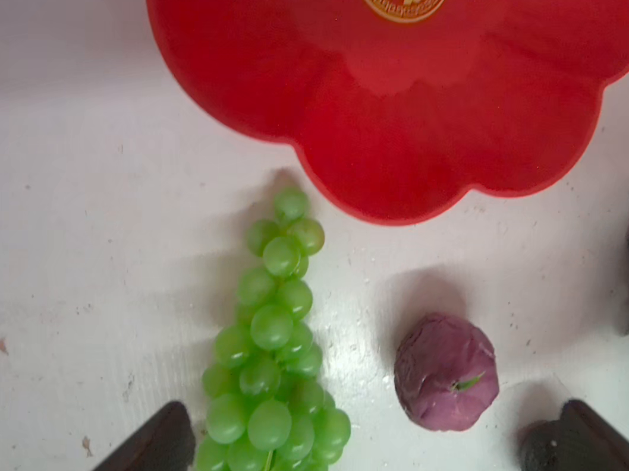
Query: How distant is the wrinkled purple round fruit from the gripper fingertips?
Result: 12.3 cm.
